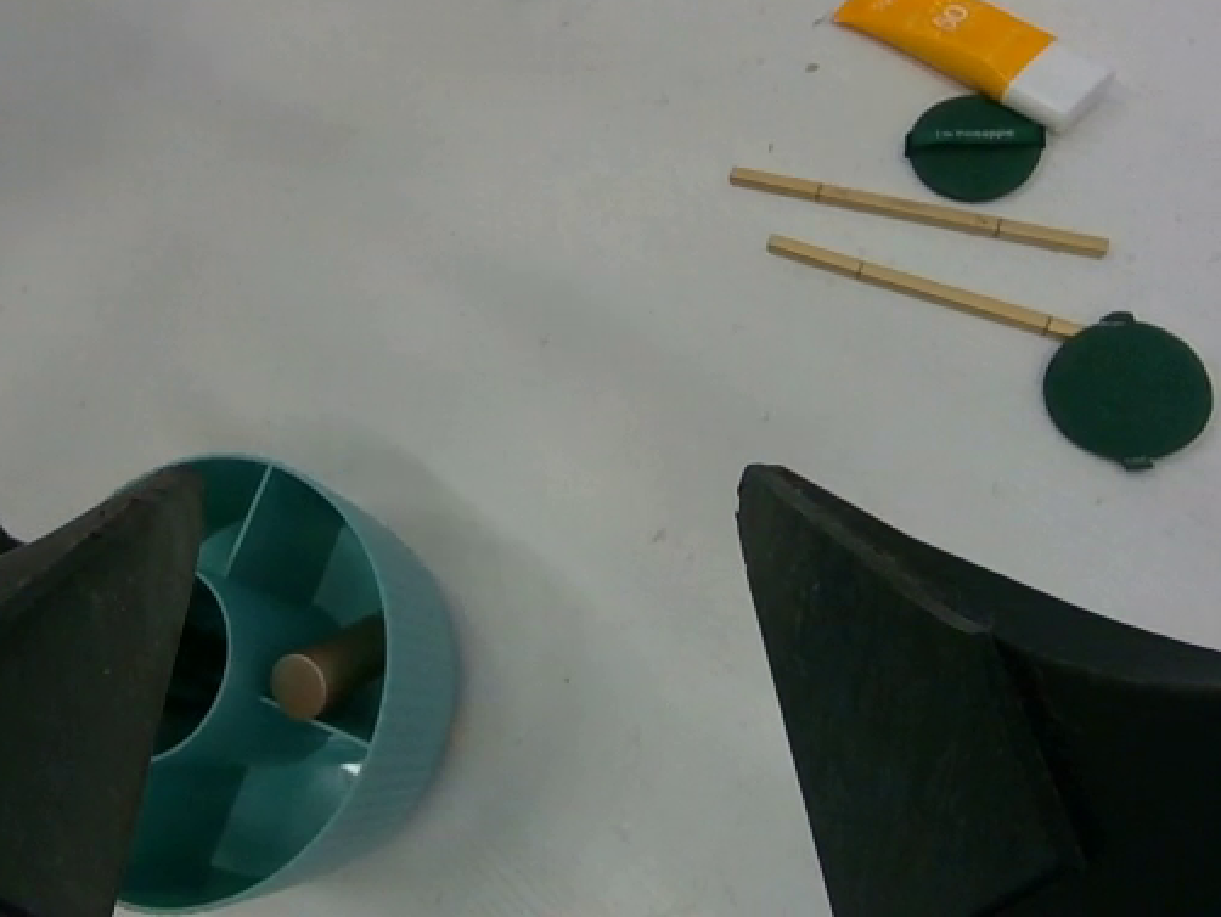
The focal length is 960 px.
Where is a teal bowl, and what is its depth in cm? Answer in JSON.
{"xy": [400, 657], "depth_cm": 31.4}
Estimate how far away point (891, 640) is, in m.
0.095
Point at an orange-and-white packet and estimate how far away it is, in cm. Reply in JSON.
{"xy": [971, 42], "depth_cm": 41.1}
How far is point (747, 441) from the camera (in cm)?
39.0
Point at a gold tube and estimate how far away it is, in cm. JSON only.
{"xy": [322, 672], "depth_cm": 29.7}
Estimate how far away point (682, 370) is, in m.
0.410
